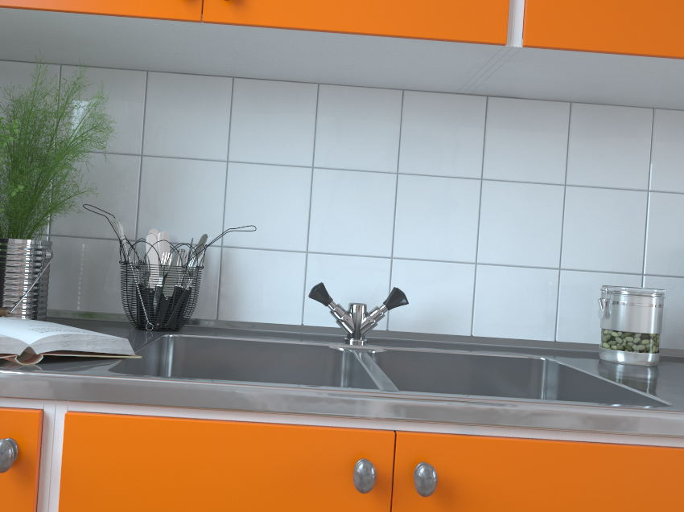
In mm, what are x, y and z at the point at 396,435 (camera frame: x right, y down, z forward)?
(68, 225, 900)

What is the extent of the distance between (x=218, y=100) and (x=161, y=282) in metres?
0.42

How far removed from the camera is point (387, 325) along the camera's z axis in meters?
1.57

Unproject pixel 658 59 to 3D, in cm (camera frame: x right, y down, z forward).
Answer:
(55, -34, 127)

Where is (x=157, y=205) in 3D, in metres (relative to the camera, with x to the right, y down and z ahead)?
(-0.40, -0.11, 1.53)

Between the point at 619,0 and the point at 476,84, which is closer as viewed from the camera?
the point at 619,0

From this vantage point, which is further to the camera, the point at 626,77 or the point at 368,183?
the point at 368,183

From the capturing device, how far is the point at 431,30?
122 cm

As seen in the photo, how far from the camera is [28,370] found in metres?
0.87

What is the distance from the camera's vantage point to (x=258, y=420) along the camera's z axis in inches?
35.2

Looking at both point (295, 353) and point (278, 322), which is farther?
point (278, 322)

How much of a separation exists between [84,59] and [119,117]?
5.5 inches

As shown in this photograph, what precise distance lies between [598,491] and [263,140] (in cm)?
97

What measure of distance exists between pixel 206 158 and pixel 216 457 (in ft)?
2.70

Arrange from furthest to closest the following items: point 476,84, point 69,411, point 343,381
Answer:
point 476,84, point 343,381, point 69,411

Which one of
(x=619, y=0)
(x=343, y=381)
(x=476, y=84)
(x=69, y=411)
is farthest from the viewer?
(x=476, y=84)

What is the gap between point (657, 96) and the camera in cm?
152

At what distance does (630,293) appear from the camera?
1400 mm

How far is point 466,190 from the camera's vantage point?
1586mm

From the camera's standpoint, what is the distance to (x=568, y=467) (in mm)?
913

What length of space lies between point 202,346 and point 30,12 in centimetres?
67

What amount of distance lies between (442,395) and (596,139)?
93 centimetres

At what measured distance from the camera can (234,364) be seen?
137cm
